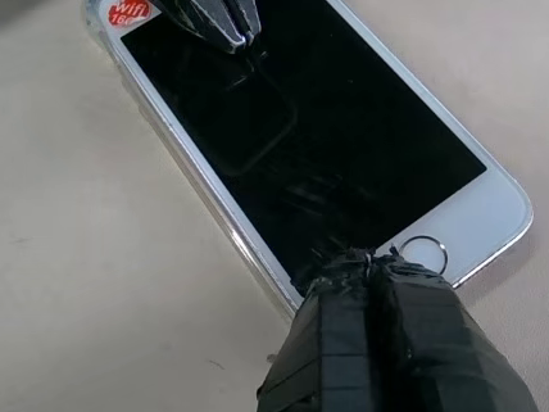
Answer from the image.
Operator: Report the point-to-point distance between the surface at (388, 298) and the surface at (480, 362). (Unit: millimeters) No need to be exact.
Robot: Close to 18 mm.
Operator: Depth to the surface at (480, 362), please. (Unit: millimeters) No need to be exact.
Robot: Its depth is about 60 mm.
Operator: How far away from the viewer does the surface at (81, 109) sit? (Unit: millimeters) No need to be exact.
Robot: It's about 133 mm away.
Operator: The surface at (391, 206) and the surface at (388, 298): which is further from the camera?
Robot: That would be the surface at (391, 206).
Operator: Give the depth of the surface at (484, 300) relative to the camera. (Unit: millimeters) No need to be exact.
Robot: The surface at (484, 300) sits about 104 mm away.
